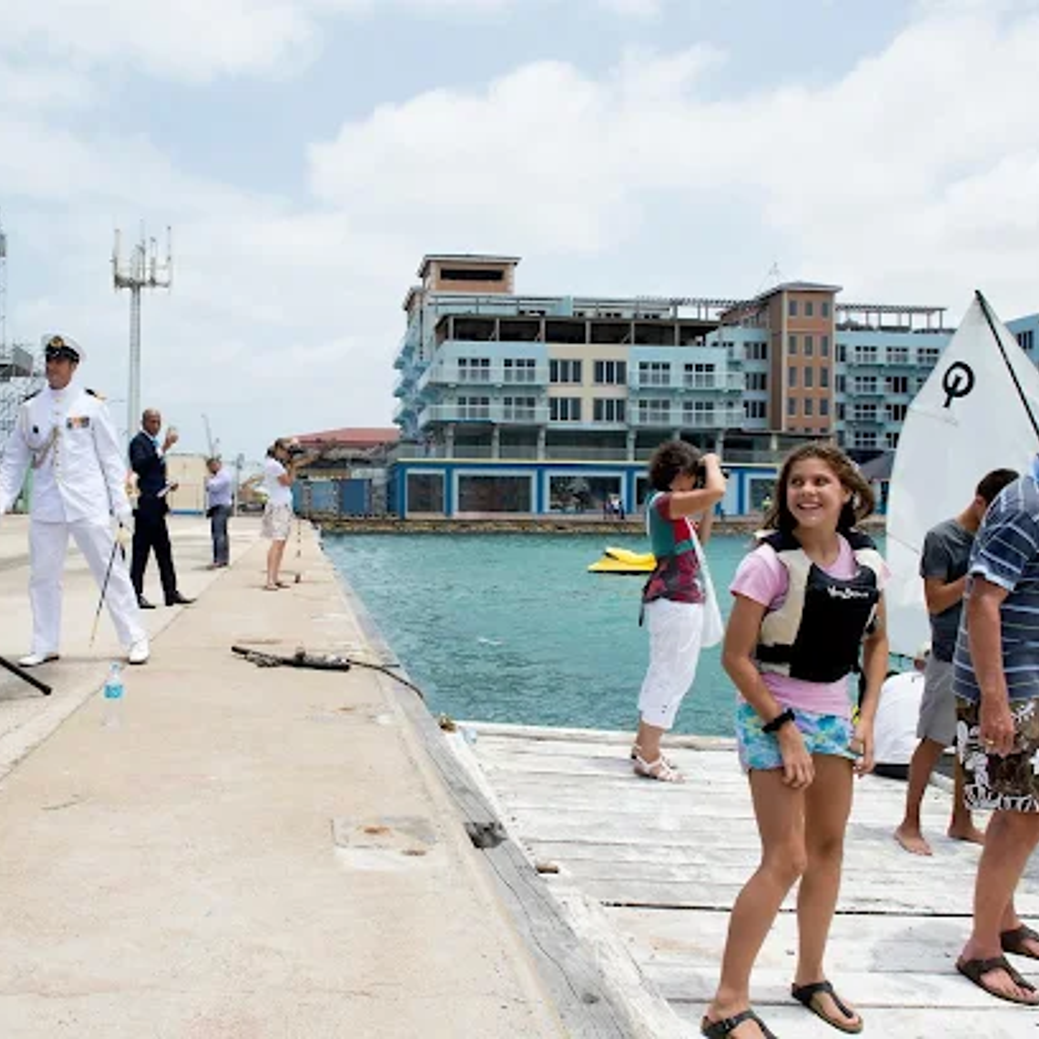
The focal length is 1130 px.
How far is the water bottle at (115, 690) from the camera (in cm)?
627.1
